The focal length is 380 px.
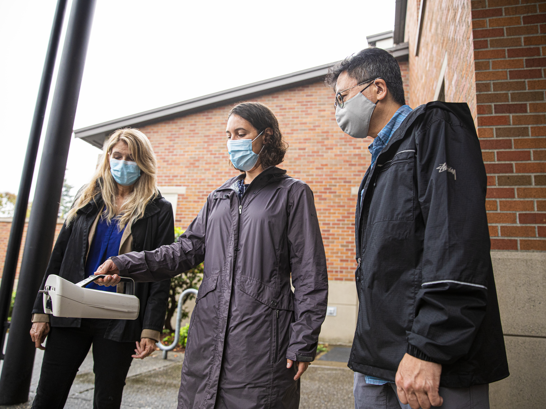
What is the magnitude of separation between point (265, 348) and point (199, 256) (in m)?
0.72

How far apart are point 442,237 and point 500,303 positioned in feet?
5.12

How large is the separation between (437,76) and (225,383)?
13.1 feet

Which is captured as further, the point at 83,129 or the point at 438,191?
the point at 83,129

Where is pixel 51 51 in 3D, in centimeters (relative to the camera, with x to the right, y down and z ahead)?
(-212, -147, 366)

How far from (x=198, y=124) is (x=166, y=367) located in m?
5.60

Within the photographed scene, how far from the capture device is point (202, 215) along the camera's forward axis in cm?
221

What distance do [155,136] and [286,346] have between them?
26.8 ft

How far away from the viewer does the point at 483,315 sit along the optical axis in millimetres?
1022

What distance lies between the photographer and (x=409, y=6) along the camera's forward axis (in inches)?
309

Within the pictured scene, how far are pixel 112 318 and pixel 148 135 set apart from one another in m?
7.80

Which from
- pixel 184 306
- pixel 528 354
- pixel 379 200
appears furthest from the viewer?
pixel 184 306

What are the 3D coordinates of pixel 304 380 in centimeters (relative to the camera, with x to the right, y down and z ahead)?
(37, 207, 441)

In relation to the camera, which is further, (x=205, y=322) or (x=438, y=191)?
(x=205, y=322)

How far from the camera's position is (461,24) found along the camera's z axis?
287 cm

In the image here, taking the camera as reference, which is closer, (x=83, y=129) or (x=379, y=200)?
(x=379, y=200)

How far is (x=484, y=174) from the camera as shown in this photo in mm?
1179

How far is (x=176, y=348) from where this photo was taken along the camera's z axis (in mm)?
6106

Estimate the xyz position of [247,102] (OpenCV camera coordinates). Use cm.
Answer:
(-15, -61, 227)

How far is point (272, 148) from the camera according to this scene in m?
2.21

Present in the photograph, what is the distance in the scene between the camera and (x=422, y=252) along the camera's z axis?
119 centimetres

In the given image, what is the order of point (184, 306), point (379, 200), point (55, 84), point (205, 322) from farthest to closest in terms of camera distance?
1. point (184, 306)
2. point (55, 84)
3. point (205, 322)
4. point (379, 200)

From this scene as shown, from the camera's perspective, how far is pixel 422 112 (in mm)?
1276
